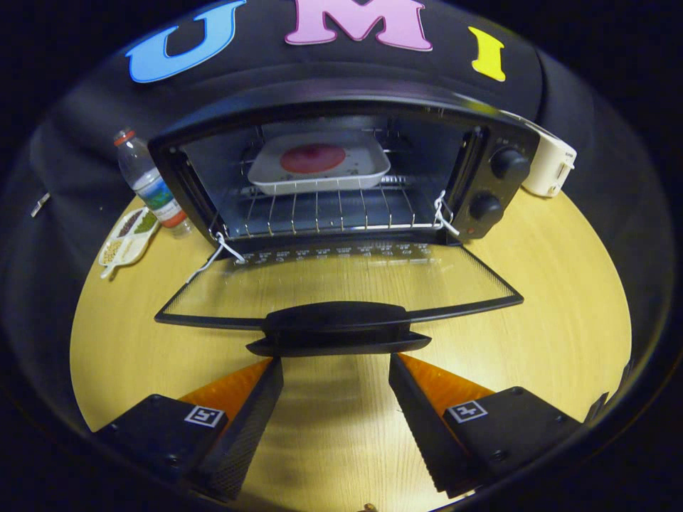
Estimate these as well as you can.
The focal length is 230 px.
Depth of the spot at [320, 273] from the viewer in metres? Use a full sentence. The range from the camera to the spot at [320, 273] is 0.245 metres.
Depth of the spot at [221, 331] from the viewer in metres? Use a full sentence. The range from the camera to the spot at [221, 331] is 0.200 metres.
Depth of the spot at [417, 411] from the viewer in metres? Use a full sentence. The range from the camera to the spot at [417, 411] is 0.078 metres.
